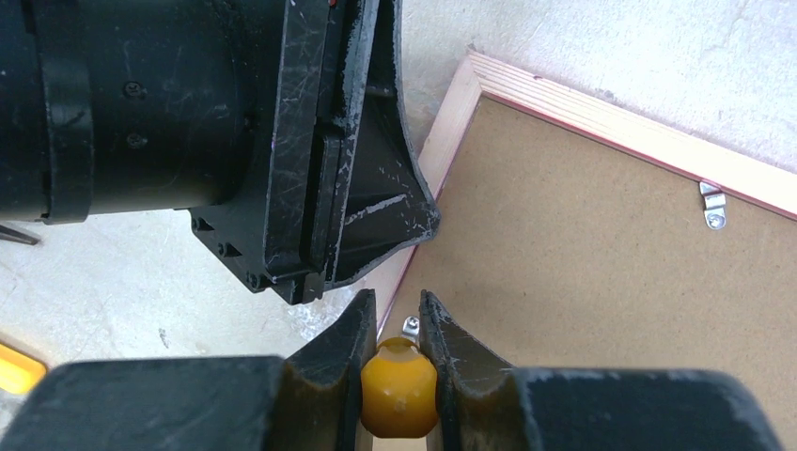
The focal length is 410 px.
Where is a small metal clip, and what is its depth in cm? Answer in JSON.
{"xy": [712, 194], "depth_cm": 17.1}
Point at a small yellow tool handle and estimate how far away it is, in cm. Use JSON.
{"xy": [23, 371], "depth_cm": 24.4}
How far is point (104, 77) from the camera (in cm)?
7.3
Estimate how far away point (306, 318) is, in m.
0.22
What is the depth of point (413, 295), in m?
0.20
